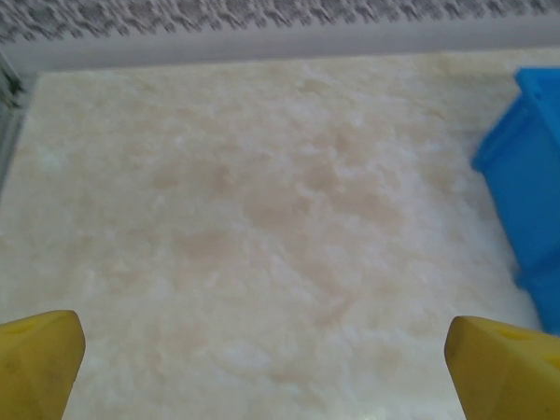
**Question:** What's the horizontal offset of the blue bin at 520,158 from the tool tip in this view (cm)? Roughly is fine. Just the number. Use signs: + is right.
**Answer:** +24

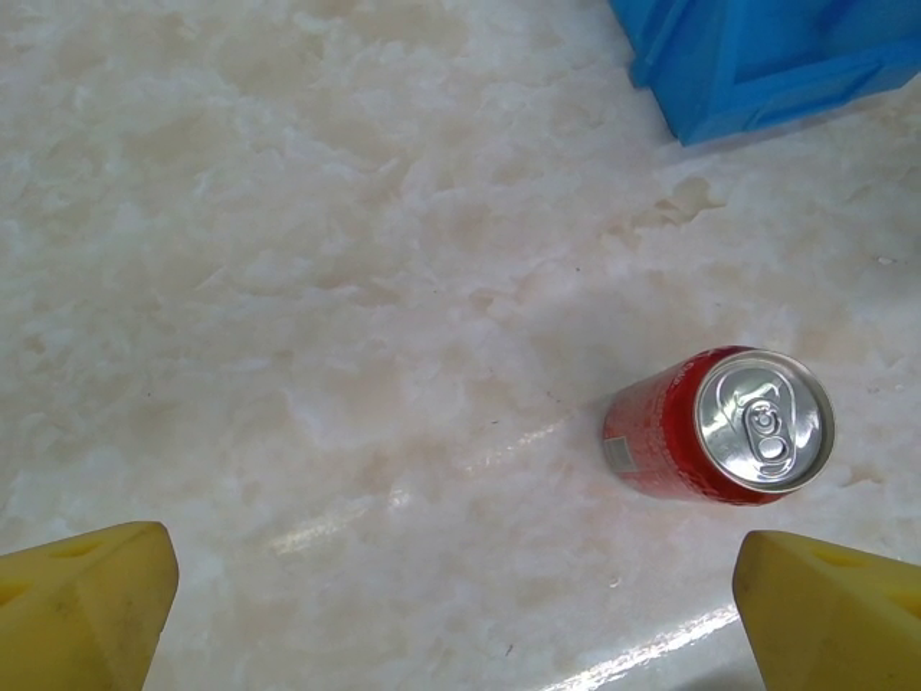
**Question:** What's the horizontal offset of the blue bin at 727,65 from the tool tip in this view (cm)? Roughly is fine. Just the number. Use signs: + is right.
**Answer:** +14

